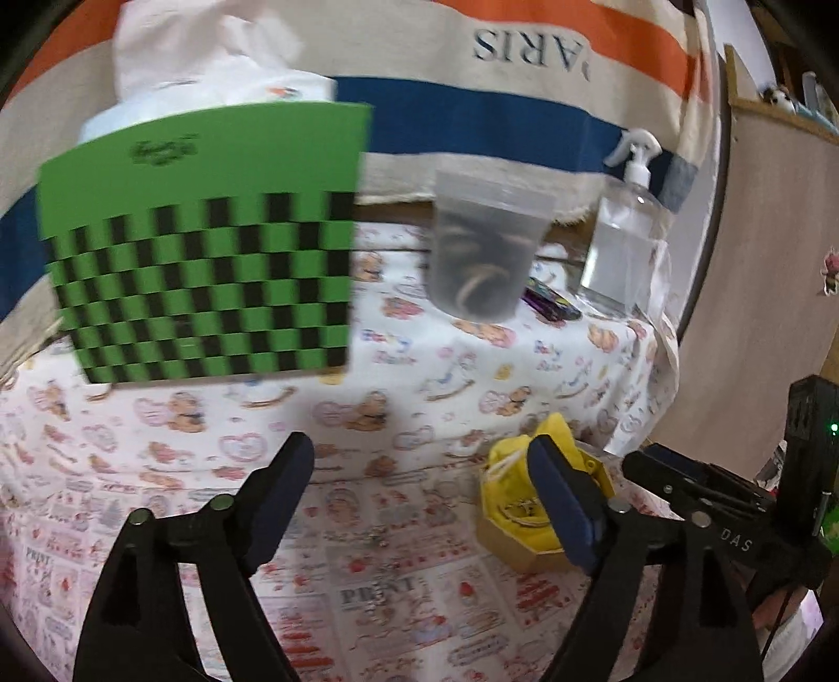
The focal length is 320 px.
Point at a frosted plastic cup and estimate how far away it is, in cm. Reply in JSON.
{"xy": [491, 228], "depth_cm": 20.1}
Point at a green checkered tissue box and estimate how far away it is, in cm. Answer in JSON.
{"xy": [199, 237], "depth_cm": 10.8}
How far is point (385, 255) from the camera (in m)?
0.28
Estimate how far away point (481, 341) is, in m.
0.22
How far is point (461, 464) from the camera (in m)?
0.30
